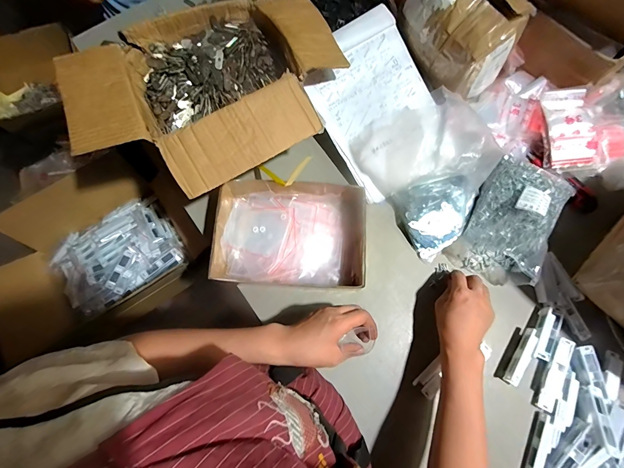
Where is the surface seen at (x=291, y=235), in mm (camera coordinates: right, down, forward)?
(-36, 3, 553)

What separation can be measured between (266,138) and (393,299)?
13.67 inches

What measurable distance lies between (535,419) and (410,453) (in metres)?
0.21

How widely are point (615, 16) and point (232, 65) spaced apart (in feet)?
2.08

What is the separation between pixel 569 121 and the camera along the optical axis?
1.879 feet

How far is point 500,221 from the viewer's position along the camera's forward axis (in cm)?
55.1

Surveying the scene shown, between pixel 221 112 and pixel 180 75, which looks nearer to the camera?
pixel 221 112

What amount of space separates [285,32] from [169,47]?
0.22m

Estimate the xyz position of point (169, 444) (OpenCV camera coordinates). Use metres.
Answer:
(-0.103, 0.152, 0.225)

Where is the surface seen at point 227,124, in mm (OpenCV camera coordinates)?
(-125, -161, 458)

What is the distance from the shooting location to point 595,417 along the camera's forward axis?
0.47 m

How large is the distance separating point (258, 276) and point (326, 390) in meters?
0.21

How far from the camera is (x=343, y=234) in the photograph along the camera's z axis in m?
0.57

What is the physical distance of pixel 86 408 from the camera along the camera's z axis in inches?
9.05

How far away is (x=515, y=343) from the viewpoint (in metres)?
0.53

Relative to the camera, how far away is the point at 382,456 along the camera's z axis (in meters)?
0.53

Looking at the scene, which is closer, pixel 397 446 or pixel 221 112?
pixel 221 112

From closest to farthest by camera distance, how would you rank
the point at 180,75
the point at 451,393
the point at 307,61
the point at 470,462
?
the point at 470,462, the point at 451,393, the point at 307,61, the point at 180,75

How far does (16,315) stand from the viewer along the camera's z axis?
69.9 centimetres

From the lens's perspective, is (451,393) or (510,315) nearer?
(451,393)

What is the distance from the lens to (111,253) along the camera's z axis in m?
0.71

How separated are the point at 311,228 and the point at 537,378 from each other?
45.1cm

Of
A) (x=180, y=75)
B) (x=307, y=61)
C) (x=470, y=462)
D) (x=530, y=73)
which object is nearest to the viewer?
(x=470, y=462)
